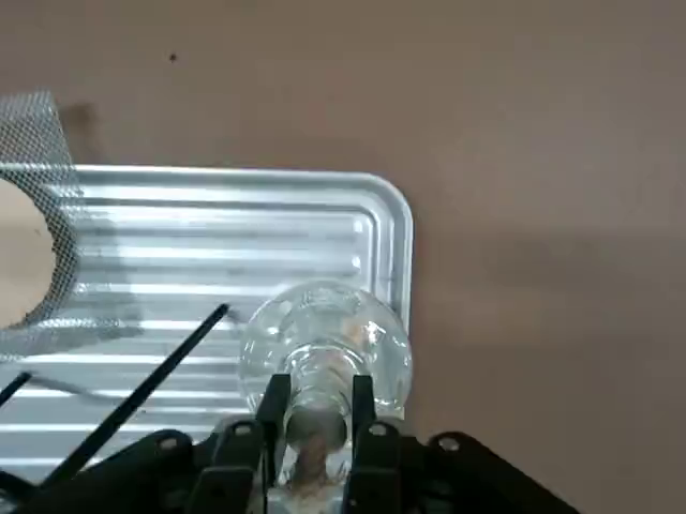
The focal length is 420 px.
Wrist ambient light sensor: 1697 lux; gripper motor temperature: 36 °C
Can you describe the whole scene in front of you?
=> I see a shiny metal tray resting on a plain brown surface, with a piece of wire mesh with a pale round centre at the left edge. My black gripper fingers are at the bottom, around the neck of a rounded clear glass object. Thin black rods cross over the tray at the lower left.
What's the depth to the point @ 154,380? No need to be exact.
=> approximately 9in
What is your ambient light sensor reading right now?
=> 1697 lux
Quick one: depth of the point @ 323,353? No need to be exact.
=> approximately 6in
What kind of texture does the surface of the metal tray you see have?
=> The tray's surface has a series of parallel raised ridges.
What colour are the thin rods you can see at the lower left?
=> The thin rods are black.
